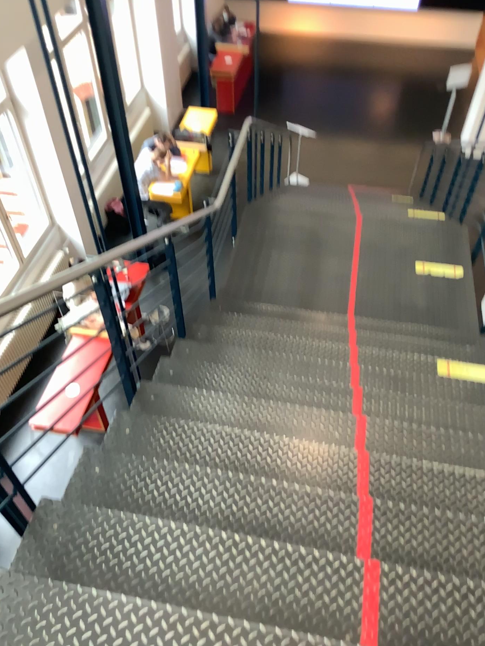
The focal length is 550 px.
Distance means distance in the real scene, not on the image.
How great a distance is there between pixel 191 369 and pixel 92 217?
1.18 meters

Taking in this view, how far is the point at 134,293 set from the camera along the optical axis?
2796 mm

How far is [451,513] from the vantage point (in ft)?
6.90

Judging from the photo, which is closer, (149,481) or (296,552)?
(296,552)

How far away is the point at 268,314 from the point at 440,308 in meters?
1.50

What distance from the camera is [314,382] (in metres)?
3.21

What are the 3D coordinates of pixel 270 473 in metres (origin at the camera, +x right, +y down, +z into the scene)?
(0.12, 0.63, 2.30)

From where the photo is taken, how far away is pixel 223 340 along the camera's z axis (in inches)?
148

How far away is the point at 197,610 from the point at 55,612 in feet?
1.31

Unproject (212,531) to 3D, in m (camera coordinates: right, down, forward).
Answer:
(-0.10, 0.73, 1.93)

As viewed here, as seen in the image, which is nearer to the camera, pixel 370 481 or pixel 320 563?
pixel 320 563

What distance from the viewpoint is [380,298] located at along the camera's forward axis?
473 cm

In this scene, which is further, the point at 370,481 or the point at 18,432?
the point at 370,481

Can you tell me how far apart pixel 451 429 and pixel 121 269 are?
5.95 ft

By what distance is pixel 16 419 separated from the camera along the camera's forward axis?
1.77 meters

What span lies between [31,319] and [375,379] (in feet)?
7.36

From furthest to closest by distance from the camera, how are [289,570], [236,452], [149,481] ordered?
1. [236,452]
2. [149,481]
3. [289,570]

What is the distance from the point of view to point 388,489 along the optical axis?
223 centimetres

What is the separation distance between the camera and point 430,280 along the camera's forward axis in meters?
4.97

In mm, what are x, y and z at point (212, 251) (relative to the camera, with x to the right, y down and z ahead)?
(-256, -618, 4715)

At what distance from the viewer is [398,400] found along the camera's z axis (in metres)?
3.07

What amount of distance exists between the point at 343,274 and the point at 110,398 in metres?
2.88

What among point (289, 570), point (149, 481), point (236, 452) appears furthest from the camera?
point (236, 452)
